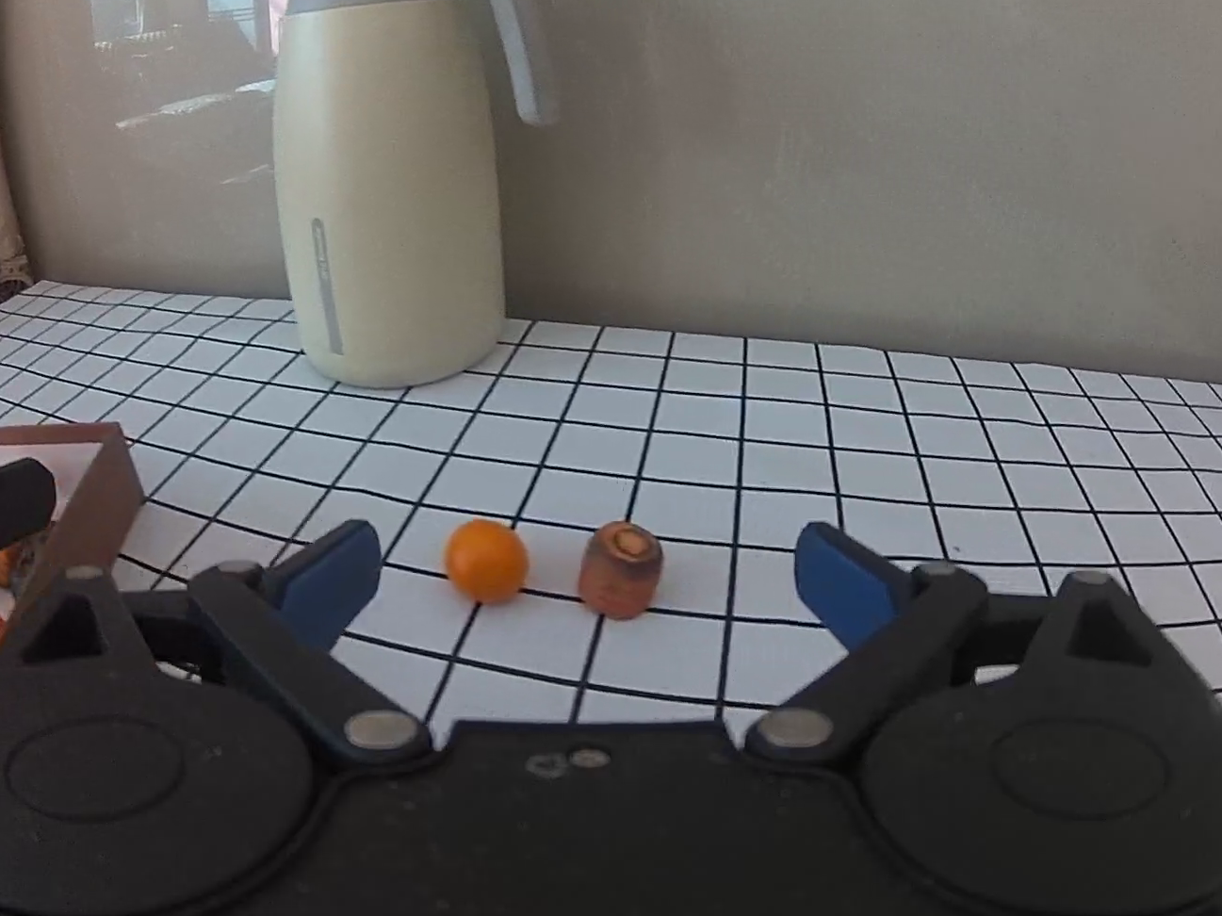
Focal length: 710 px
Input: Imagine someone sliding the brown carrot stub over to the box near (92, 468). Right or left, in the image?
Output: left
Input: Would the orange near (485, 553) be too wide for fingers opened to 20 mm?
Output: yes
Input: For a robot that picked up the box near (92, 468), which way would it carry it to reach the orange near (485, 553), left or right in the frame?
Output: right
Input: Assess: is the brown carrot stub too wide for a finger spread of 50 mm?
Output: no
